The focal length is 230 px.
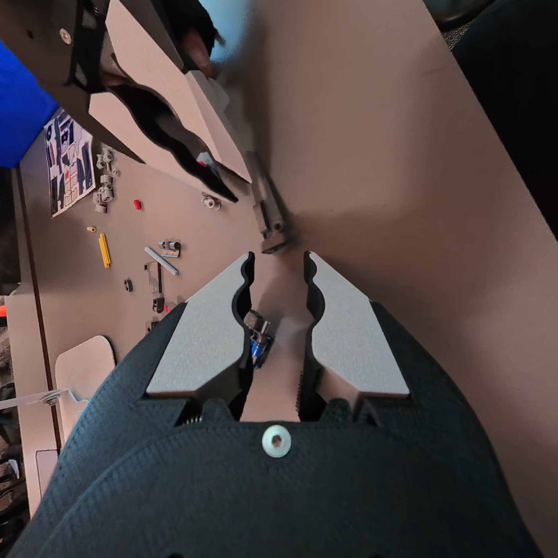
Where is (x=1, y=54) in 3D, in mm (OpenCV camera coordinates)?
(-323, -260, 272)

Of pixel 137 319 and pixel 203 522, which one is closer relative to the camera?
pixel 203 522

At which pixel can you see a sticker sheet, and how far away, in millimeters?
(69, 163), 333 millimeters

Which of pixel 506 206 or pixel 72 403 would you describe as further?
pixel 72 403

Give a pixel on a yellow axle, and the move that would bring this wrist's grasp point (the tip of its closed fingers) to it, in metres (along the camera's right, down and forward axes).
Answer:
[104,250], offset (-0.214, -0.019, 0.134)

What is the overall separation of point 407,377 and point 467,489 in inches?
0.95

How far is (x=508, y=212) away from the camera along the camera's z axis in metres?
0.12

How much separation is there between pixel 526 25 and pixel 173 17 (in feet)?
0.72

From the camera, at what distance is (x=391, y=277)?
13.9 centimetres

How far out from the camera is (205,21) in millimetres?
153

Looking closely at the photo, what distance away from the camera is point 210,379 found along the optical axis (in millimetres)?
65

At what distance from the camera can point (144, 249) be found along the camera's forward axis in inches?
9.76

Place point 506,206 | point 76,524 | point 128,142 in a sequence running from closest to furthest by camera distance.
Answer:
point 76,524, point 506,206, point 128,142

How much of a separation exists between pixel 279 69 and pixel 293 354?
0.21m

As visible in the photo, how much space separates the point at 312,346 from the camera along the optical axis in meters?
0.07

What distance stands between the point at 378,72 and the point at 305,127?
0.05 m

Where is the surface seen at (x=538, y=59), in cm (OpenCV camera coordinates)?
(15.0, -12.7, 13.6)

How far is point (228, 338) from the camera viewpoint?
78mm

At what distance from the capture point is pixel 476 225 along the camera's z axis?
12.0 centimetres
